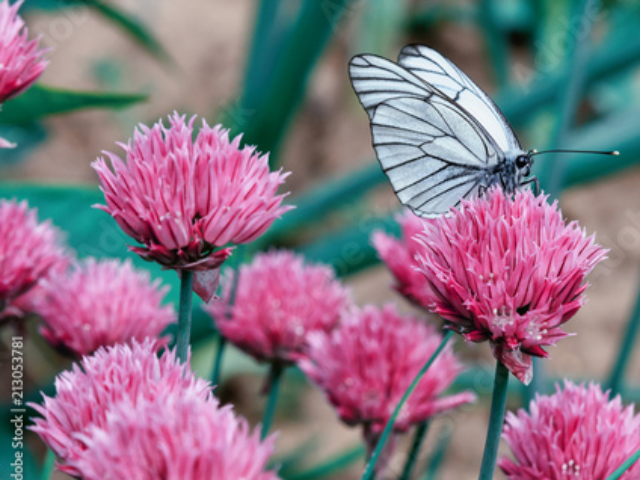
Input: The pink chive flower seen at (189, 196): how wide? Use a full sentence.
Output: The real-world width of the pink chive flower seen at (189, 196) is close to 3.0 centimeters.
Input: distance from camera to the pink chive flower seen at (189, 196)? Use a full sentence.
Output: The distance between the lens and the pink chive flower seen at (189, 196) is 21.3 centimeters.
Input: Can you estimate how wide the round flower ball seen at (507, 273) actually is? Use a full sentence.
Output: Measured across, the round flower ball seen at (507, 273) comes to 2.8 centimeters.
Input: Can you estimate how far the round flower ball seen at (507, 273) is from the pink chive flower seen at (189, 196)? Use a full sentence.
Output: The direct distance between the pink chive flower seen at (189, 196) and the round flower ball seen at (507, 273) works out to 5.3 centimeters.
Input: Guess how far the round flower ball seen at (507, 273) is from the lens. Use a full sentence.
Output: The estimated depth of the round flower ball seen at (507, 273) from the camera is 21.6 centimeters.
